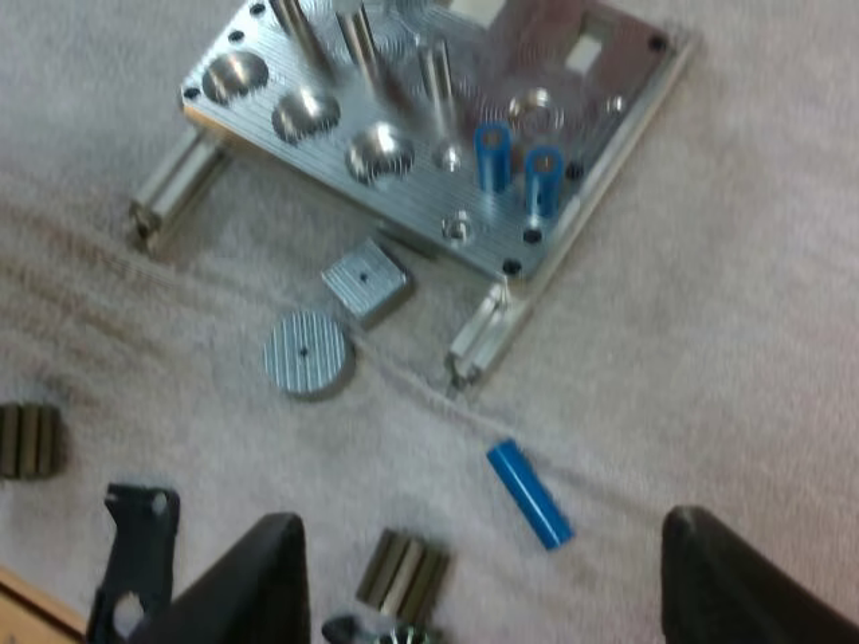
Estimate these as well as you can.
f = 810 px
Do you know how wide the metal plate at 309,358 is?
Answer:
0.048m
